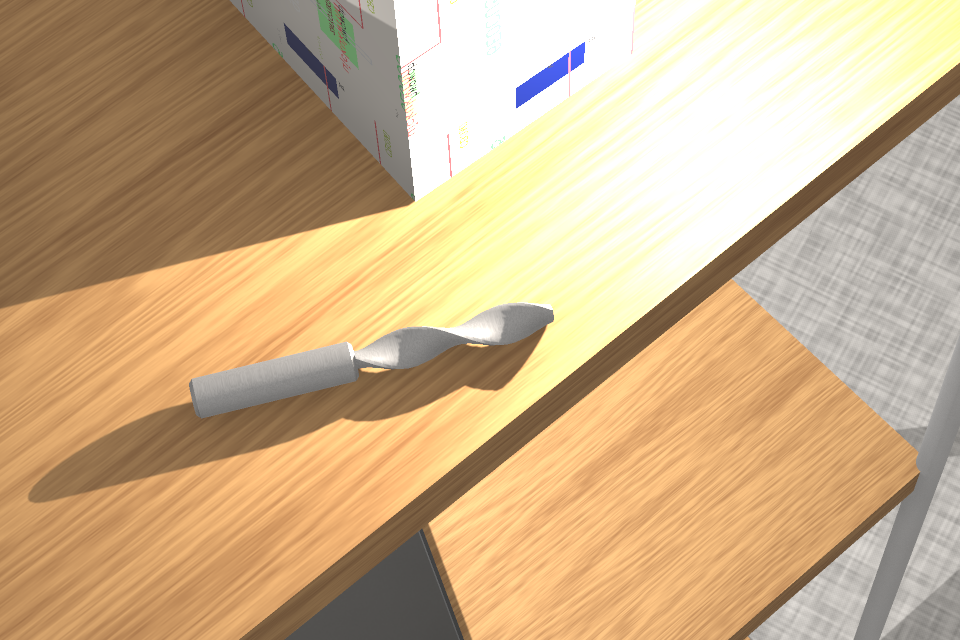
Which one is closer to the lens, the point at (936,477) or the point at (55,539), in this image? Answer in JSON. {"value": "point at (55,539)"}
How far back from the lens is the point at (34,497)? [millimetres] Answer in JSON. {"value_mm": 473}
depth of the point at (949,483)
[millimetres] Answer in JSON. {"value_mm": 1168}
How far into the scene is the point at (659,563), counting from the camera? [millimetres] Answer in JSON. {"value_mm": 797}
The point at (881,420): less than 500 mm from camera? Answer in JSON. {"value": false}
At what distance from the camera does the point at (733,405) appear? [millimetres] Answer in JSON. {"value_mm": 826}
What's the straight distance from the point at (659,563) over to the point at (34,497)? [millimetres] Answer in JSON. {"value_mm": 366}
